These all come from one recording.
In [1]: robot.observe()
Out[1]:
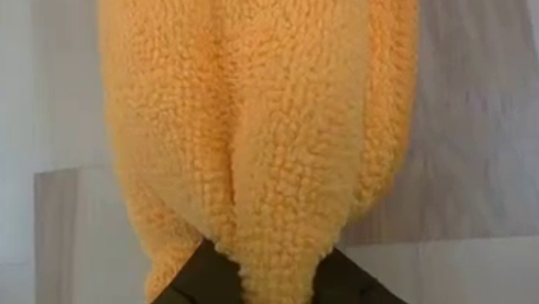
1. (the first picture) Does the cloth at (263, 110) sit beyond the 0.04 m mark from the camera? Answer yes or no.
yes
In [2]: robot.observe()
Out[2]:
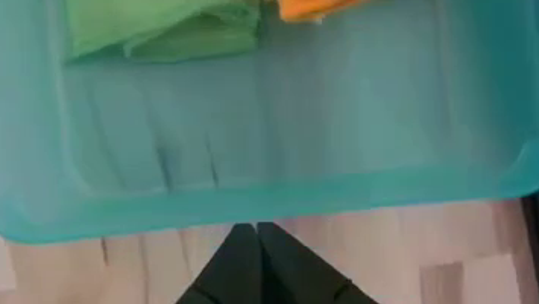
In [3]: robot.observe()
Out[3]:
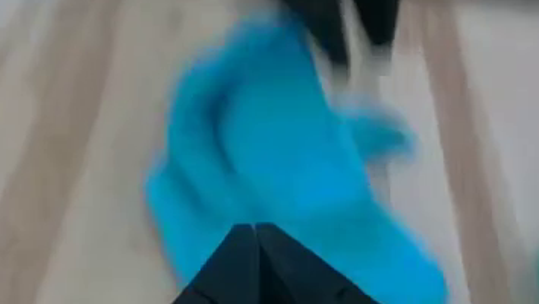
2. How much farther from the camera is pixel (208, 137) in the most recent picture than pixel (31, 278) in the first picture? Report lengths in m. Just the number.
0.205
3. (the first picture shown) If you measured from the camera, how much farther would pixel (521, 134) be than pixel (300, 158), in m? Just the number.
0.033
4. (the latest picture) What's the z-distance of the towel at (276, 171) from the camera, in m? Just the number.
0.338
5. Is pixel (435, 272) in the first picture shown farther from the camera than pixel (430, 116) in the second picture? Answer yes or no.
no
